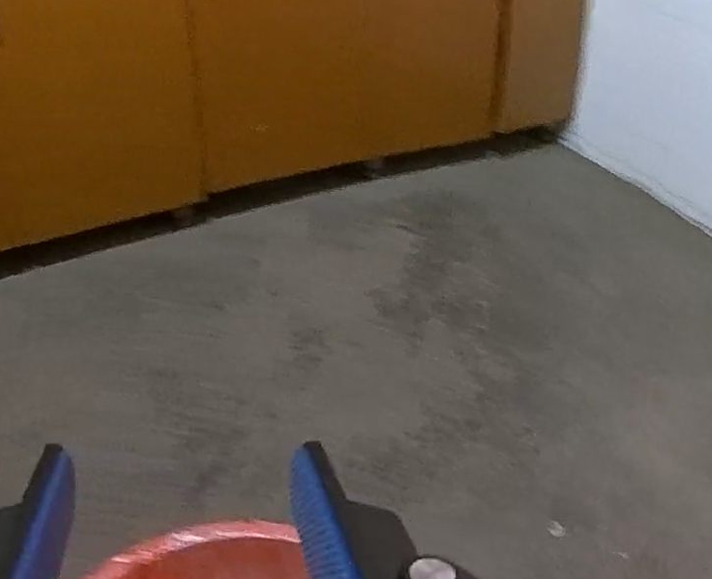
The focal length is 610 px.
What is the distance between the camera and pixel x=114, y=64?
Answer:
Estimated at 95.8 centimeters.
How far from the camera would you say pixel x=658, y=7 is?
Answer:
Roughly 135.5 centimeters.
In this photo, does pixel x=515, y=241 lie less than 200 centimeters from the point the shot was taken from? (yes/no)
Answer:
yes
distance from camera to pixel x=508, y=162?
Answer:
Around 163.4 centimeters.
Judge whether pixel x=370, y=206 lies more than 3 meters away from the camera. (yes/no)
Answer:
no
